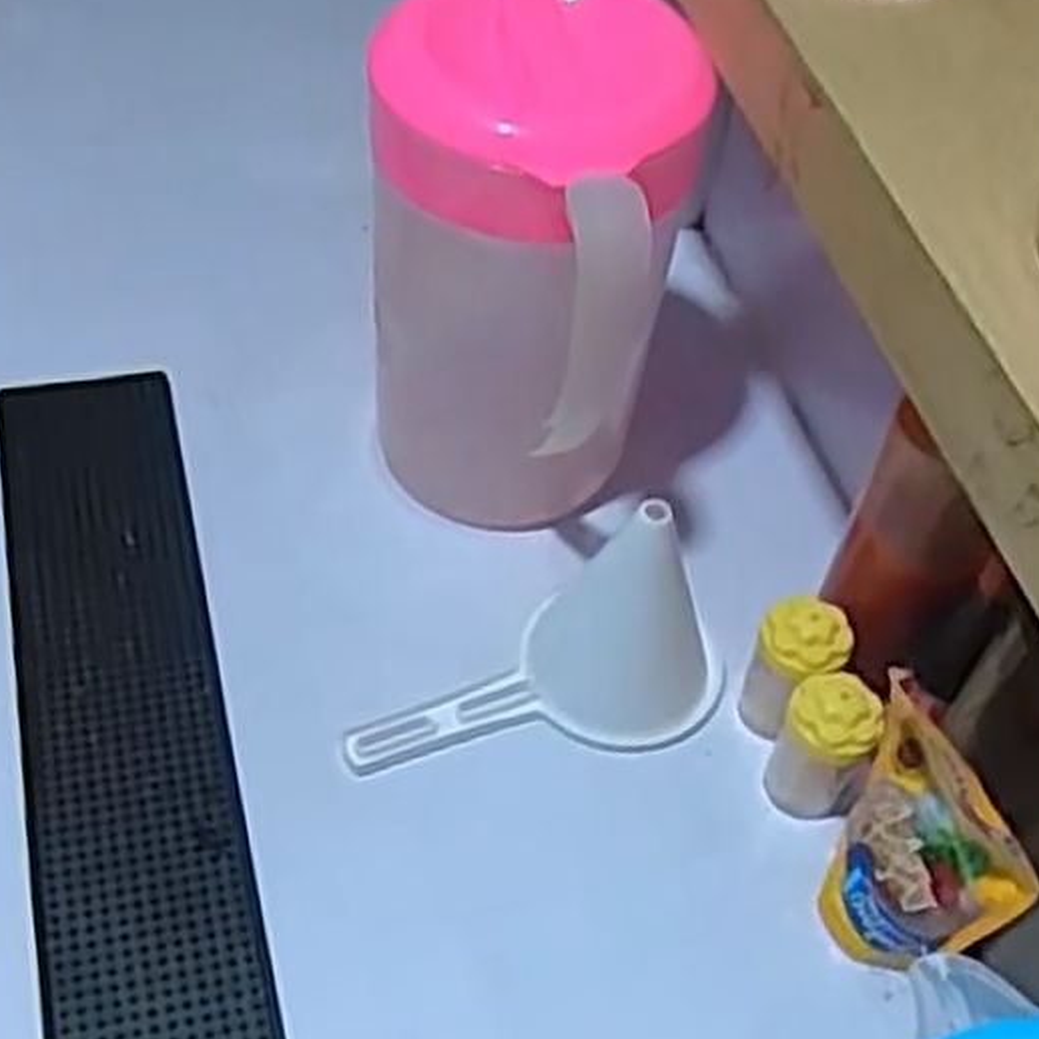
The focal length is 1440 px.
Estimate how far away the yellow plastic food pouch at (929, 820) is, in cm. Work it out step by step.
Edge pixels: (890, 676), (1033, 906)
Real span: about 11.7 cm
Apparent span = sqrt((1033 - 890)^2 + (906 - 676)^2) = 271 px
Distance from the camera = focal length * real span / apparent span = 1440 * 11.7 / 271 = 62.2 cm
